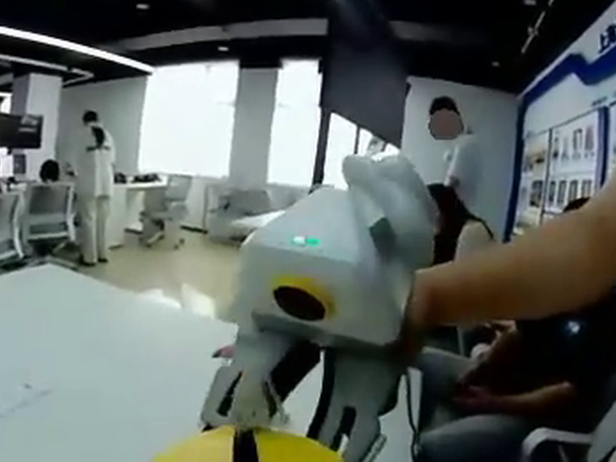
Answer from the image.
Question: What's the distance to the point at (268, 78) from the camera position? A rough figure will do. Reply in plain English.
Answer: From the viewpoint of this photo, the point at (268, 78) is 501 centimetres away.

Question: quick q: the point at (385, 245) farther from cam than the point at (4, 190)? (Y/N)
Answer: N

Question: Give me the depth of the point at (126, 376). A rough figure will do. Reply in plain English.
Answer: As far as I can tell, the point at (126, 376) is 57 centimetres from the camera.

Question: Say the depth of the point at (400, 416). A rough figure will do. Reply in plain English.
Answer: The point at (400, 416) sits 59 centimetres from the camera.

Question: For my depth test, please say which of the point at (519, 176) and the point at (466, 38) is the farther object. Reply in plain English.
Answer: Comparing the point at (519, 176) with the point at (466, 38), the object at greater depth is the point at (519, 176).

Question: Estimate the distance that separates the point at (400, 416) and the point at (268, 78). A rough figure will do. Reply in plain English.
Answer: In the real scene, the point at (400, 416) and the point at (268, 78) are separated by 511 centimetres, point to point.

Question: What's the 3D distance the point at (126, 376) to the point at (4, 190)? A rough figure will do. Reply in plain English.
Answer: The actual distance between the point at (126, 376) and the point at (4, 190) is close to 233 centimetres.

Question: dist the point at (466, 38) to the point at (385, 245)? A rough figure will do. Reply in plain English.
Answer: The estimated distance from the point at (385, 245) to the point at (466, 38) is 410 centimetres.

